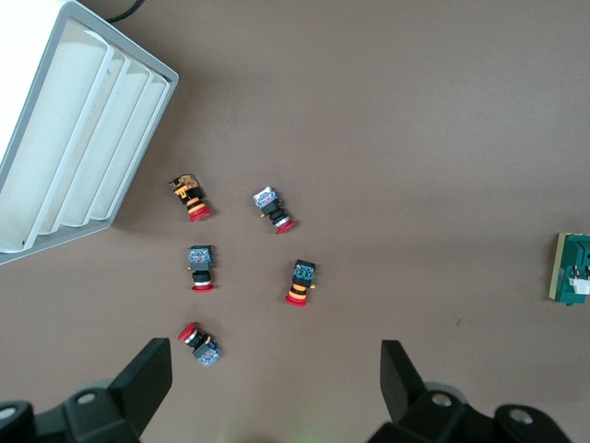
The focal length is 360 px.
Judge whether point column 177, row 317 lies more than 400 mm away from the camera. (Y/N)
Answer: Y
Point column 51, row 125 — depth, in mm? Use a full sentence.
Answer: The photo places point column 51, row 125 at a depth of 357 mm.
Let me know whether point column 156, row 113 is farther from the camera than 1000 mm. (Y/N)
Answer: N
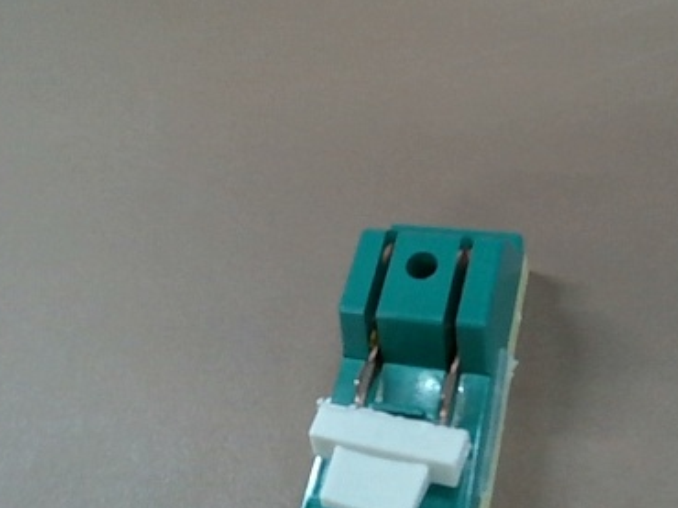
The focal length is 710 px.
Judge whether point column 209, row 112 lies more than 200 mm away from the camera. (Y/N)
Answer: Y
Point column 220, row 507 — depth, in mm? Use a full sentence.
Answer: The photo places point column 220, row 507 at a depth of 216 mm.
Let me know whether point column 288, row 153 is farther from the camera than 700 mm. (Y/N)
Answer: N
